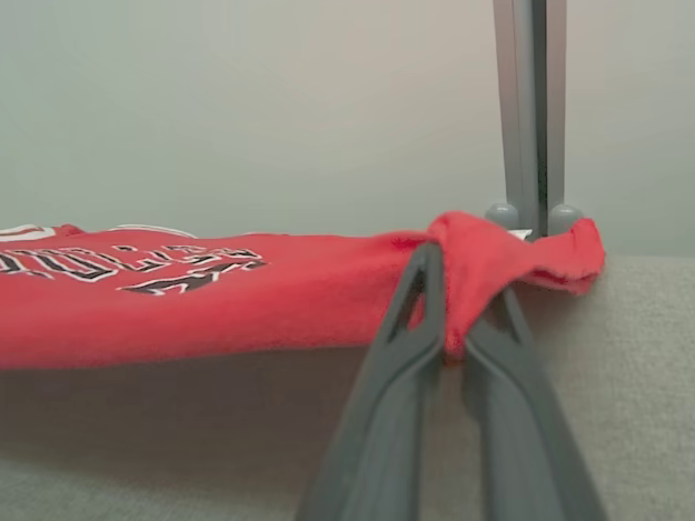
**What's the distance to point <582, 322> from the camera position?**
23.4 cm

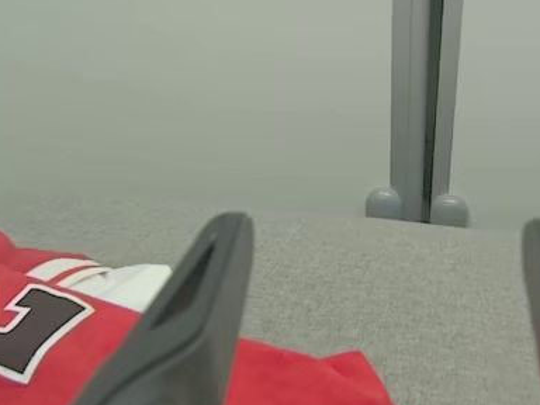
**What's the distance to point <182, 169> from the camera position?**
78.4 cm

